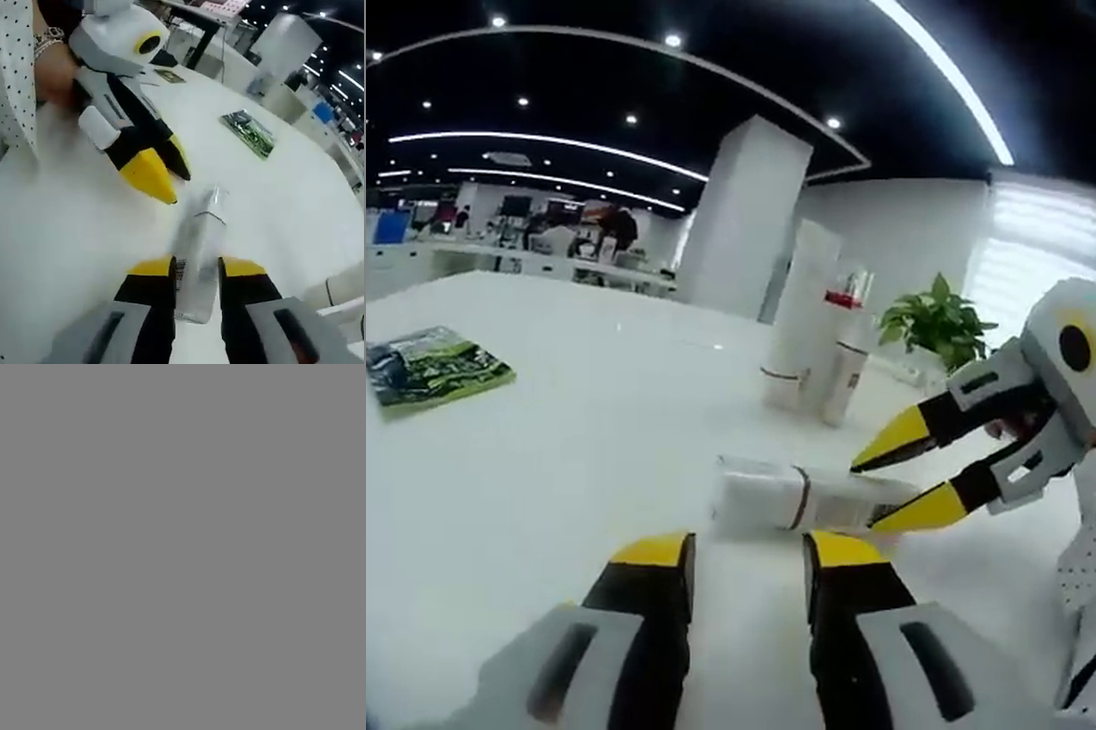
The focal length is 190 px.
**Camera distance of the point at (x=237, y=277)? Answer in cm.**
8.4

**Please tell me the depth of the green booklet at (x=247, y=133) as seen from the camera. Answer in cm.**
37.6

**Let me know whether the point at (x=205, y=331) is farther from the camera than 20 centimeters. Yes or no?**
No

**Which one's further back, the point at (x=242, y=162) or the point at (x=275, y=119)?**
point at (x=275, y=119)

**Tell me the distance from the viewpoint to the point at (x=65, y=192). Answer in cm.**
14.8

**Which one is farther, camera-wise: the point at (x=182, y=138) or the point at (x=302, y=103)?**
point at (x=302, y=103)

**How far off is the green booklet at (x=247, y=133) from the point at (x=275, y=119)? Answer in cm.**
33.7

